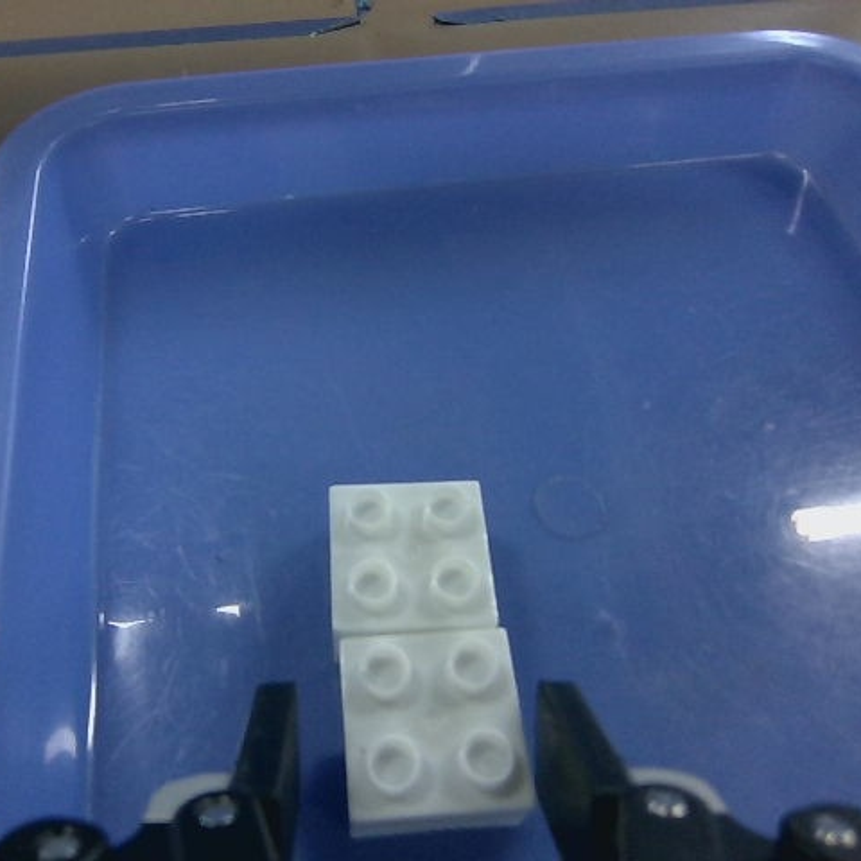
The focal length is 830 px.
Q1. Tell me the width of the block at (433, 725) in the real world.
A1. about 0.03 meters

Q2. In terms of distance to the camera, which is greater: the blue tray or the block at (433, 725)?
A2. the blue tray

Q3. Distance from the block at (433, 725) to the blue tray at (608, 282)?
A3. about 0.14 meters

